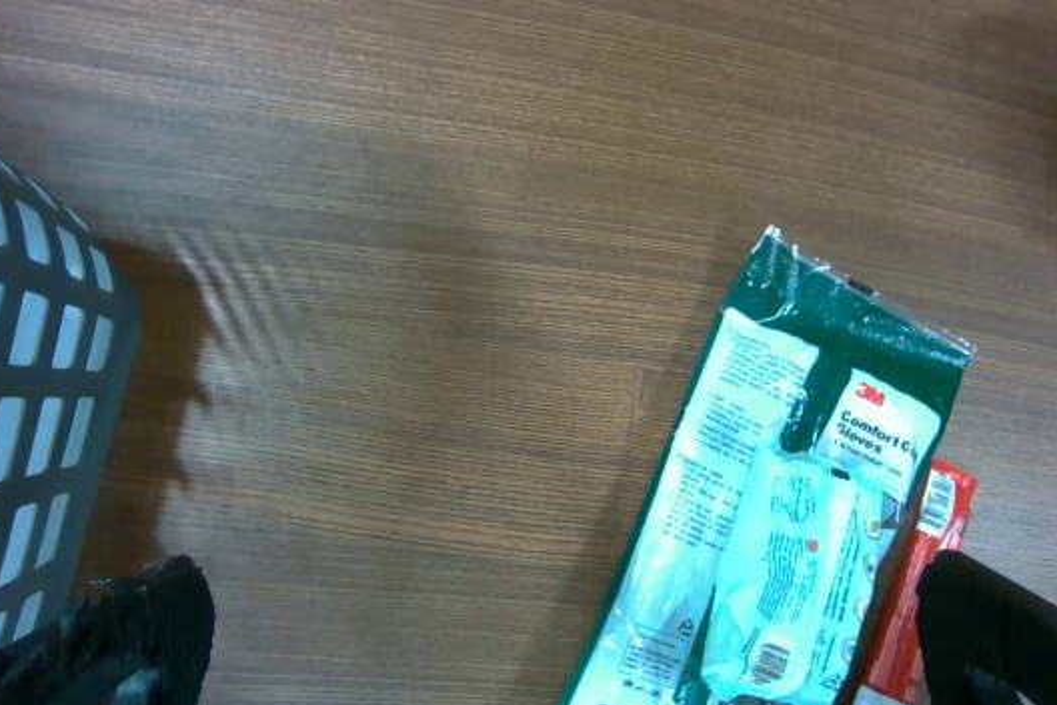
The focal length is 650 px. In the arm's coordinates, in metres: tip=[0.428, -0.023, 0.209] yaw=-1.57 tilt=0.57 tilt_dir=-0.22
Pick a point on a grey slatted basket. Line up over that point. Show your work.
Grey slatted basket: pixel (39, 303)
Going straight down, the gripper lands at: (510, 478)
Offset right in the picture: about -0.155 m
Offset up in the picture: about 0.061 m
Picture right, in the arm's axes = (cos(yaw), sin(yaw)) = (cos(-1.57), sin(-1.57)) = (0.001, -1.000)
Picture up, in the arm's axes = (-sin(yaw), cos(yaw)) = (1.000, 0.001)
Move = offset right * picture right + offset up * picture up = -0.155 * (0.001, -1.000) + 0.061 * (1.000, 0.001) = (0.061, 0.155) m
Goal = tip + move = (0.428, -0.023) + (0.061, 0.155) = (0.489, 0.132) m
Length of the move = sqrt(0.061^2 + 0.155^2) = 0.167 m
Already lined up (within 0.02 m)? 0.167 >= 0.02, so no
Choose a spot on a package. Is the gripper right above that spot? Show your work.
Package: pixel (811, 343)
Going straight down, the gripper lands at: (510, 478)
Offset right in the picture: about 0.148 m
Offset up in the picture: about 0.069 m
Picture right, in the arm's axes = (cos(yaw), sin(yaw)) = (cos(-1.57), sin(-1.57)) = (0.001, -1.000)
Picture up, in the arm's axes = (-sin(yaw), cos(yaw)) = (1.000, 0.001)
Move = offset right * picture right + offset up * picture up = 0.148 * (0.001, -1.000) + 0.069 * (1.000, 0.001) = (0.069, -0.148) m
Goal = tip + move = (0.428, -0.023) + (0.069, -0.148) = (0.497, -0.171) m
Length of the move = sqrt(0.069^2 + (-0.148)^2) = 0.163 m
Lined up (within 0.02 m)? 0.163 >= 0.02, so no
